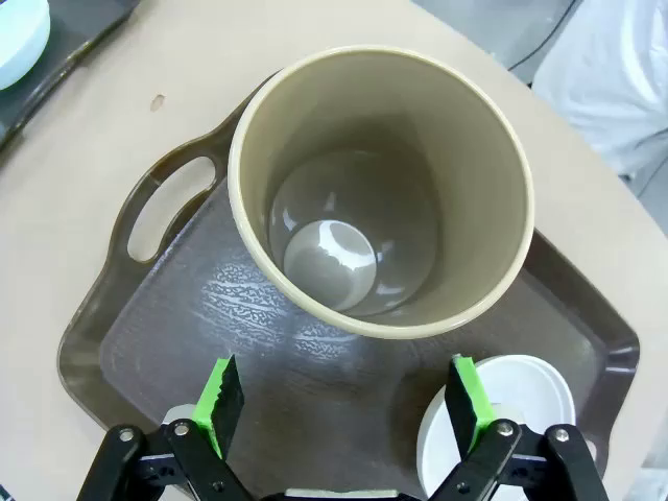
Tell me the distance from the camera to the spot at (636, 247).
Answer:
11.9 inches
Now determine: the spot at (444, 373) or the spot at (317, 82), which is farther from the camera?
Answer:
The spot at (444, 373)
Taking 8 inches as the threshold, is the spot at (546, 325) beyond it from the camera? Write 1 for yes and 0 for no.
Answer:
1
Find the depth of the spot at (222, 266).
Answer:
9.7 inches
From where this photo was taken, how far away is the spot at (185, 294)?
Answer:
9.4 inches
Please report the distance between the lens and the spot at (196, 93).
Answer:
10.6 inches
